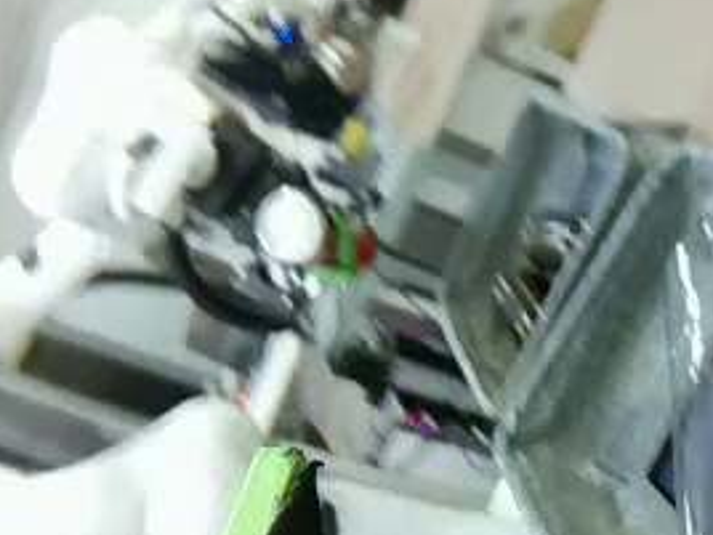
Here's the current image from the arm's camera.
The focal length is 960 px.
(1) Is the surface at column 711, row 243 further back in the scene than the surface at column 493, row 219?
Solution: no
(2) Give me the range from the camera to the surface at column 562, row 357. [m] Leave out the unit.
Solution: 0.59
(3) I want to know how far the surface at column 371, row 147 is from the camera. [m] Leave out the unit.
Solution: 2.58
